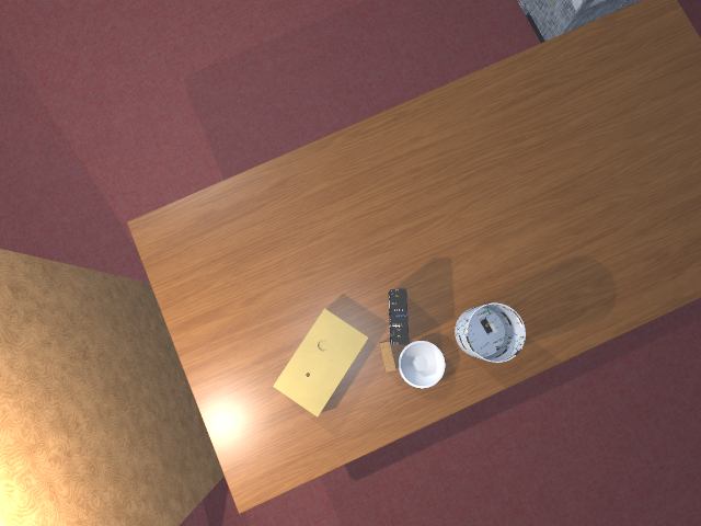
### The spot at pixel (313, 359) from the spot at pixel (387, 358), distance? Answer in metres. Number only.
0.155

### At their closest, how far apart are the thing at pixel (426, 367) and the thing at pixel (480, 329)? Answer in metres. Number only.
0.044

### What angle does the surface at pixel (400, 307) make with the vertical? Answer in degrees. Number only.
90

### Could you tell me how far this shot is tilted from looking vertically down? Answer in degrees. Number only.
8

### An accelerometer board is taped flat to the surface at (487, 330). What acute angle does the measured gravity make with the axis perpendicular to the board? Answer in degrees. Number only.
0

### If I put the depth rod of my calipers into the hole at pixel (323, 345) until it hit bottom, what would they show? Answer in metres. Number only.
0.004

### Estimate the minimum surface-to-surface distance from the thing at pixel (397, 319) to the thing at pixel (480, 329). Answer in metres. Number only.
0.110

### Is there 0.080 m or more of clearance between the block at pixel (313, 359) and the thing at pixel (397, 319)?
no

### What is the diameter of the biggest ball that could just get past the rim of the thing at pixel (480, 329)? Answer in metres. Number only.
0.111

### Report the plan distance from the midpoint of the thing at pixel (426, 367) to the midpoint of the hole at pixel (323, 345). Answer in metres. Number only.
0.213

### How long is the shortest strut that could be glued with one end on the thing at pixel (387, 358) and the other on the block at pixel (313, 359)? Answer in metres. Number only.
0.026

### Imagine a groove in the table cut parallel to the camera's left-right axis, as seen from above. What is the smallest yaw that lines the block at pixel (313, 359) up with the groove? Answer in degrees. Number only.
57

